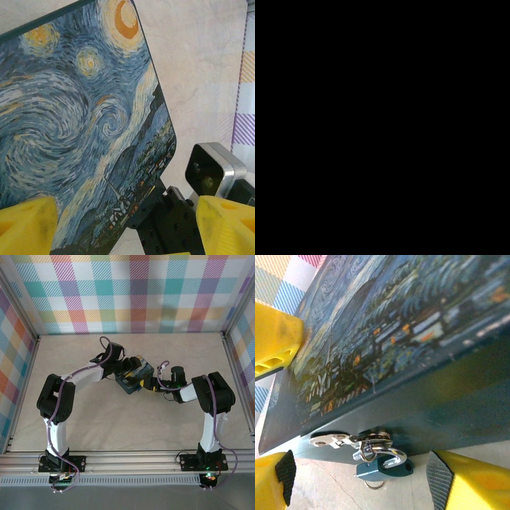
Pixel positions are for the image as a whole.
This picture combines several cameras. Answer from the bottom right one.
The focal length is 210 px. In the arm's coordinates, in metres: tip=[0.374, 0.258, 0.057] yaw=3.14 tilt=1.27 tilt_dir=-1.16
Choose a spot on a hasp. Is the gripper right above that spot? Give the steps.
Hasp: at (331, 440)
Spot straight below the gripper: (394, 468)
Gap right in the picture ≈ 0.004 m
Gap up in the picture ≈ 0.006 m
Picture right, in the arm's axes = (cos(yaw), sin(yaw)) = (cos(3.14), sin(3.14)) = (-1.000, 0.002)
Picture up, in the arm's axes = (-sin(yaw), cos(yaw)) = (-0.002, -1.000)
Move = gap right * picture right + gap up * picture up = 0.004 * (-1.000, 0.002) + 0.006 * (-0.002, -1.000) = (-0.004, -0.006) m
Target = tip + move = (0.374, 0.258) + (-0.004, -0.006) = (0.370, 0.252) m
Length of the move = sqrt((-0.004)^2 + (-0.006)^2) = 0.007 m
Lined up (within 0.02 m)? 0.007 < 0.02, so yes
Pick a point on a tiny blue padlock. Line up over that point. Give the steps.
Tiny blue padlock: at (383, 468)
Spot straight below the gripper: (394, 468)
Gap right in the picture ≈ -0.011 m
Gap up in the picture ≈ 0.003 m
Picture right, in the arm's axes = (cos(yaw), sin(yaw)) = (cos(3.14), sin(3.14)) = (-1.000, 0.002)
Picture up, in the arm's axes = (-sin(yaw), cos(yaw)) = (-0.002, -1.000)
Move = gap right * picture right + gap up * picture up = -0.011 * (-1.000, 0.002) + 0.003 * (-0.002, -1.000) = (0.011, -0.003) m
Target = tip + move = (0.374, 0.258) + (0.011, -0.003) = (0.385, 0.255) m
Length of the move = sqrt(0.011^2 + (-0.003)^2) = 0.011 m
Already lined up (within 0.02 m)? 0.011 < 0.02, so yes
